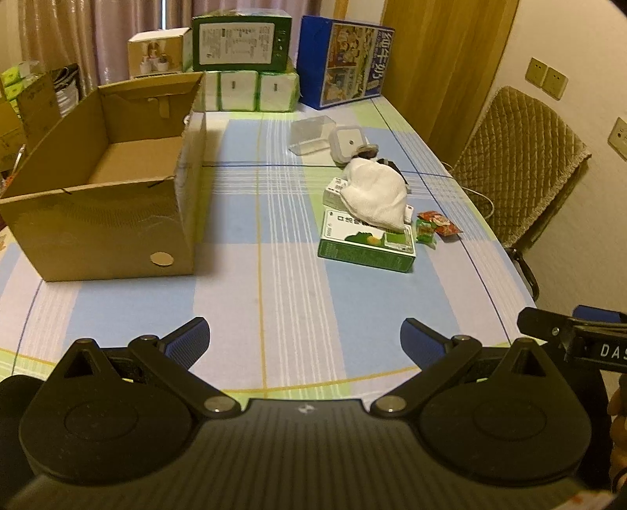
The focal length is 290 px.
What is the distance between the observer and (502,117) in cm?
75.2

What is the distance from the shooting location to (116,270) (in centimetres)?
27.2

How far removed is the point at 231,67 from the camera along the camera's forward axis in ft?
1.700

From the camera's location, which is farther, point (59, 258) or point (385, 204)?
point (385, 204)

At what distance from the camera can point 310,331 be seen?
11.23 inches

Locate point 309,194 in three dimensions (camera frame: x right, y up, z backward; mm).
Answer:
(6, 82, -434)

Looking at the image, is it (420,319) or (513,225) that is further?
(513,225)

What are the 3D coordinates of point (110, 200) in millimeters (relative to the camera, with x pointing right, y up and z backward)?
(-166, 42, -207)

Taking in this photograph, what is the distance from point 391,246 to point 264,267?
150 millimetres

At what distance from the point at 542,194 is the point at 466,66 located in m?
0.516

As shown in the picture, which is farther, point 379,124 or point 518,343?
point 379,124

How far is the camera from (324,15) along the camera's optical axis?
109.3 cm

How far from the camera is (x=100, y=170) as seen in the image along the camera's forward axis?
41.0cm

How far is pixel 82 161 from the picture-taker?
361mm

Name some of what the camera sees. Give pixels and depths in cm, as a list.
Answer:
- flat green carton (366,247): 33.1 cm
- open brown cardboard box (106,212): 21.5 cm

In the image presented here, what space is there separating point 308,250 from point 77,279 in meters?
0.290

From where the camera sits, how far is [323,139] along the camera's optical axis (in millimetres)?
516

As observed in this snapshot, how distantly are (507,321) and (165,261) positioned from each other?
0.426m
